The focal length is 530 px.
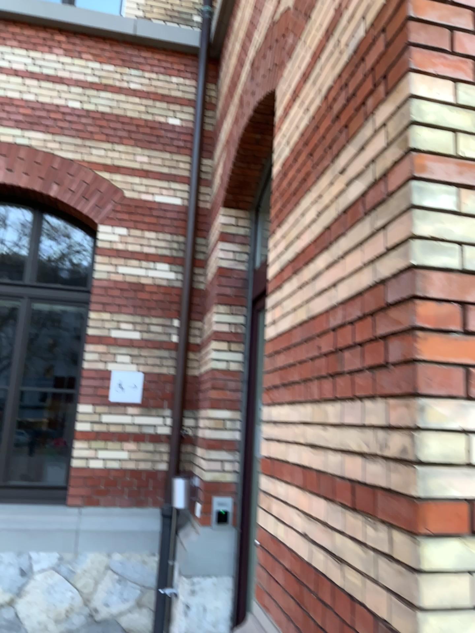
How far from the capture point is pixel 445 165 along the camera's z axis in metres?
1.25

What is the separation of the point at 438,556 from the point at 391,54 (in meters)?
1.21

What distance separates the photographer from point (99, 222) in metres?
4.63

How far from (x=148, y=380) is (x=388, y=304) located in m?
3.40

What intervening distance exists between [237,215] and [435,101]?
2862mm

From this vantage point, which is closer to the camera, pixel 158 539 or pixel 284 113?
pixel 284 113

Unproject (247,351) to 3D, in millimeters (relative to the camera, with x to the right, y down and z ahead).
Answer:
(81, 310, 3959)

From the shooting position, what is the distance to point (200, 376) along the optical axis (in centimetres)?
394

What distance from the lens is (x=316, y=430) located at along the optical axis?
1.65 m

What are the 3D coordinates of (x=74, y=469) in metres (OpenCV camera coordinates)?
(-1.29, 1.28, 4.21)

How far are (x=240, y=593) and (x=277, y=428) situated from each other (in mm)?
2026

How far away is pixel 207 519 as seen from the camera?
3.65 meters

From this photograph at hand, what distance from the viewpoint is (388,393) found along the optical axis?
1.24 m

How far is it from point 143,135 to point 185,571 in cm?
368

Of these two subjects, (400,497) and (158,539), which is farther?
(158,539)

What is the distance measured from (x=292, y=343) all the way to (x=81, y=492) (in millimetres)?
2941

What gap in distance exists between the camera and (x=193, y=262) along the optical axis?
4.63m

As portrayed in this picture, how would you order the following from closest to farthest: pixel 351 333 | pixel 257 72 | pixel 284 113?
pixel 351 333
pixel 284 113
pixel 257 72

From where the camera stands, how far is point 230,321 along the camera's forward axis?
154 inches

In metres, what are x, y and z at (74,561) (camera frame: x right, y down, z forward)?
(-1.22, 1.89, 3.97)

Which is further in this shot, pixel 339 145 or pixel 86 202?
pixel 86 202

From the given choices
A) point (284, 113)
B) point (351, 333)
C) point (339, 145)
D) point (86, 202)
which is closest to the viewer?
point (351, 333)

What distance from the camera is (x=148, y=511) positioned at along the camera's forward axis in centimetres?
419
